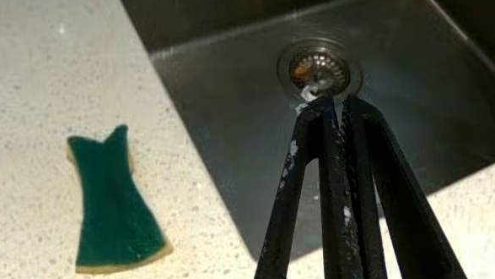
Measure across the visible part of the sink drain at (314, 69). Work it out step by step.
True size ≈ 11.4 cm
Edges: (277, 69), (358, 69)
Apparent size = 358 − 277 = 81 px
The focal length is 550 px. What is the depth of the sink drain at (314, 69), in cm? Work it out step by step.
Depth = focal length × true size / apparent size = 550 × 11.4 / 81 = 77.4 cm
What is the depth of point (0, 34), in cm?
42.6
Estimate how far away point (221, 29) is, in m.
0.74
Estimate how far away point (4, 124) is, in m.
0.38
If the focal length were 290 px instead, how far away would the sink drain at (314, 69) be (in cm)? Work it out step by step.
Depth = focal length × true size / apparent size = 290 × 11.4 / 81 = 40.8 cm
